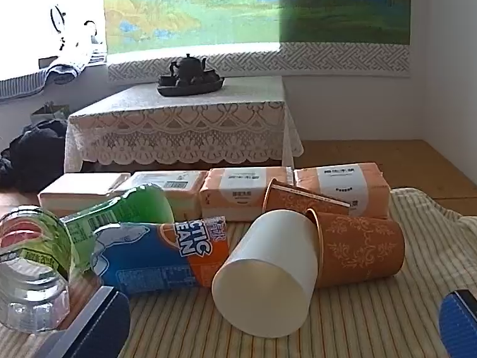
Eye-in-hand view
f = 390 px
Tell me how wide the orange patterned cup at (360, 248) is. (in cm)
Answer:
About 5.6 cm.
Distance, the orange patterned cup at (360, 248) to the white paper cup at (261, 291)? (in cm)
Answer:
About 10.0 cm.
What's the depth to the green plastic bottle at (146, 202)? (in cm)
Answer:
About 39.8 cm.
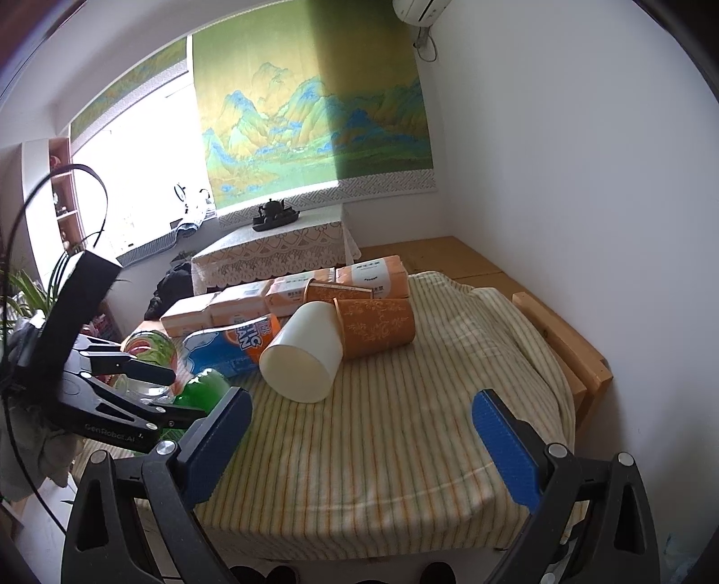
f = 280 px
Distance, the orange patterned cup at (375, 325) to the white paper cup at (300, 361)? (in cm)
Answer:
About 9.2 cm.
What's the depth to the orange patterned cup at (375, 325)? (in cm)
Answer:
About 29.6 cm.
